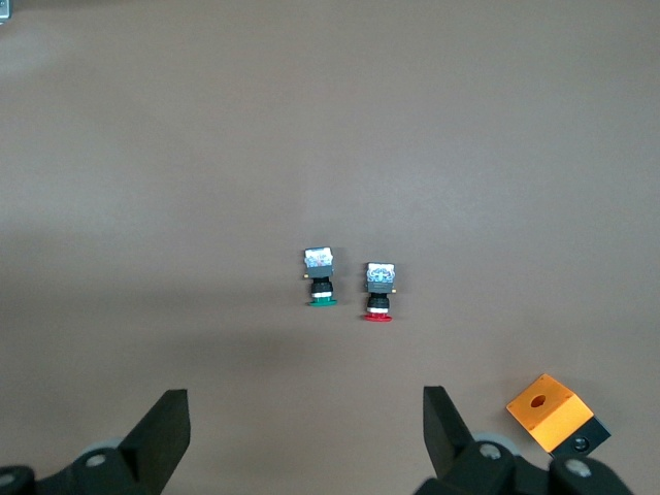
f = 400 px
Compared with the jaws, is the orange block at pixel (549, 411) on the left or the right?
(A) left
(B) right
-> (B)
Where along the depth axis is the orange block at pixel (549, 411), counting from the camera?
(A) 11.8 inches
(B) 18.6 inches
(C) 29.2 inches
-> (B)
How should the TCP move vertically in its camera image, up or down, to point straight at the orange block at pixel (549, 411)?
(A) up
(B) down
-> (B)
